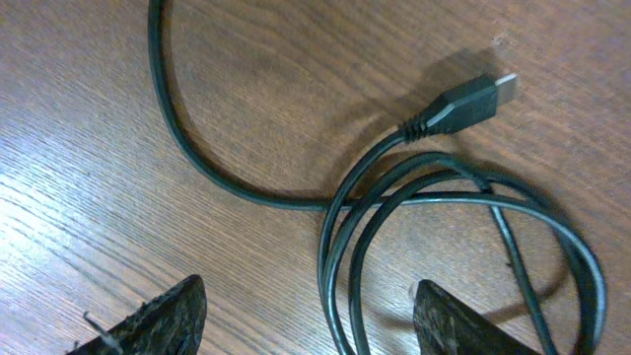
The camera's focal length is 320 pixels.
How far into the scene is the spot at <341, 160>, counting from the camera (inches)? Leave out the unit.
6.4
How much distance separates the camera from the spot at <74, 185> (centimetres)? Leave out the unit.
17.7
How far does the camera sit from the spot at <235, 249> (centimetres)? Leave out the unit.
17.4
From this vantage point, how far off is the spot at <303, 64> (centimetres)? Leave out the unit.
15.8
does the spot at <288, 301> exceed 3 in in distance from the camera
yes
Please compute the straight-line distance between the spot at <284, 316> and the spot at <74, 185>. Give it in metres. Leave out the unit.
0.138
